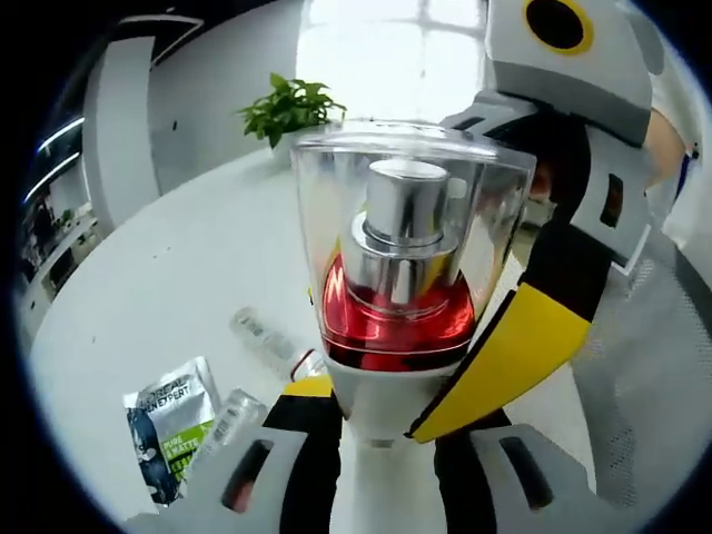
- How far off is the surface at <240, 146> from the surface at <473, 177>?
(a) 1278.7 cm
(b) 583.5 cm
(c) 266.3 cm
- (c) 266.3 cm
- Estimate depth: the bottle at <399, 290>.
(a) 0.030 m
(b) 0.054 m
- (b) 0.054 m
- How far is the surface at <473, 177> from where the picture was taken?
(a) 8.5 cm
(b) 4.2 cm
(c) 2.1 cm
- (b) 4.2 cm
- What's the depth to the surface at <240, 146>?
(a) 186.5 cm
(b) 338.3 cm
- (a) 186.5 cm
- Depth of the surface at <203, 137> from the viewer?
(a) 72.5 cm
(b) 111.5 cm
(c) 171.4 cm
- (c) 171.4 cm
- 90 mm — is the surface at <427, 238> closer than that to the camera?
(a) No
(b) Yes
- (b) Yes
